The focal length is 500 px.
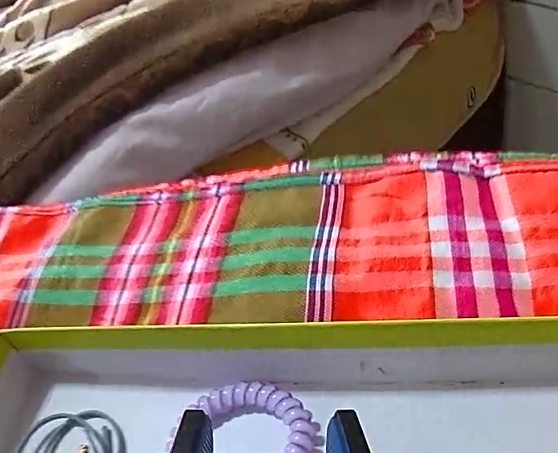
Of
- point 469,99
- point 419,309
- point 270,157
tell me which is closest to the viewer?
point 419,309

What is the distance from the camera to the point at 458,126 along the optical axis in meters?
0.717

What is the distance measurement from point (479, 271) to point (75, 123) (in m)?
0.365

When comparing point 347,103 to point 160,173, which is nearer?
point 160,173

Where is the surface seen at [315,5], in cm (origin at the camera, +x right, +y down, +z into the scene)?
(3.7, -22.8, 47.1)

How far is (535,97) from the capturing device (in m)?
0.712

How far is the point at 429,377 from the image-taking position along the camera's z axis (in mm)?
160

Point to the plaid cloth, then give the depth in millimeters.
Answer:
(470, 244), 200 millimeters

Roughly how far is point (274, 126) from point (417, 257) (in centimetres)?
32.4

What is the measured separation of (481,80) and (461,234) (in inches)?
24.17

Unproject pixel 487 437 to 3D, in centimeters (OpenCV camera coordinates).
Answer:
(7.1, 6.8, 14.3)

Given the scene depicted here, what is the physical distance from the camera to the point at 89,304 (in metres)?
0.231

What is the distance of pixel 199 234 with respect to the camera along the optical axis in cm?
24.5

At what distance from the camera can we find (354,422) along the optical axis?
10.9cm

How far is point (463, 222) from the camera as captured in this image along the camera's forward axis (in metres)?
0.209

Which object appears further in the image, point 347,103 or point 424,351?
point 347,103

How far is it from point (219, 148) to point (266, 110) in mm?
58

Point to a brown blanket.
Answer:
(27, 44)

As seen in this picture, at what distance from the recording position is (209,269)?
0.225m
